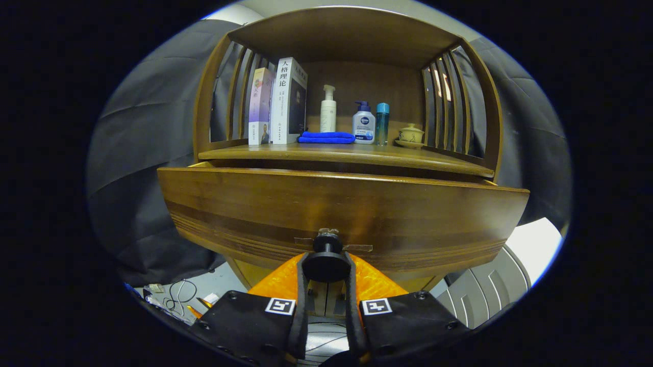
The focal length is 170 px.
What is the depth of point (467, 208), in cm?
12.7
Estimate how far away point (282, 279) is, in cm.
9.8
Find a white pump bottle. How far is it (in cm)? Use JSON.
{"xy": [327, 111], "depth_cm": 41.1}
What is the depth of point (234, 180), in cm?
14.3
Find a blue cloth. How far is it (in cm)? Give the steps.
Location: (323, 138)
Edge pixels: (299, 137), (354, 138)
Apparent span = √((354 - 299)² + (138 - 137)²) = 55 px
Real span ≈ 13.3 cm
Depth = focal length × real span / apparent span = 170 × 13.3 / 55 = 41.1 cm
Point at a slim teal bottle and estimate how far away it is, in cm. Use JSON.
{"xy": [381, 107], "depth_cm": 38.9}
